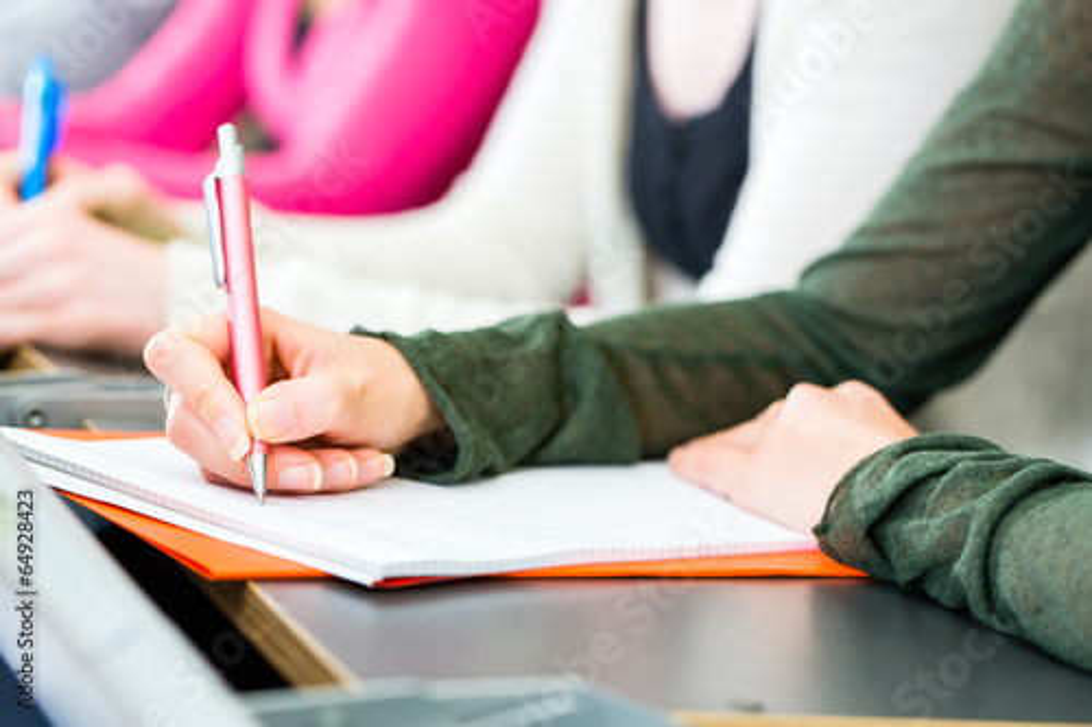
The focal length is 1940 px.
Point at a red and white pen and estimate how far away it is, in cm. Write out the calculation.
Pixel: (239, 282)
Endpoints: (221, 129), (260, 501)
Span in pixels = √((260 − 221)² + (501 − 129)²) = 374 px
Real span ≈ 13.5 cm
Distance = focal length × real span ÷ span in pixels = 1940 × 13.5 ÷ 374 = 70.0 cm
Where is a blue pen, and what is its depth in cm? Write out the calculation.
Pixel: (40, 123)
Endpoints: (31, 197), (46, 55)
Span in pixels = √((46 − 31)² + (197 − 55)²) = 143 px
Real span ≈ 7.8 cm
Distance = focal length × real span ÷ span in pixels = 1940 × 7.8 ÷ 143 = 105.8 cm
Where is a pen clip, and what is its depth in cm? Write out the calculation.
Pixel: (215, 228)
Endpoints: (210, 175), (219, 287)
Span in pixels = √((219 − 210)² + (287 − 175)²) = 112 px
Real span ≈ 4.0 cm
Distance = focal length × real span ÷ span in pixels = 1940 × 4.0 ÷ 112 = 69.3 cm
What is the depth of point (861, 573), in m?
0.701
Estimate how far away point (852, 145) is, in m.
1.081
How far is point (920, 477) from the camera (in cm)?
69.2
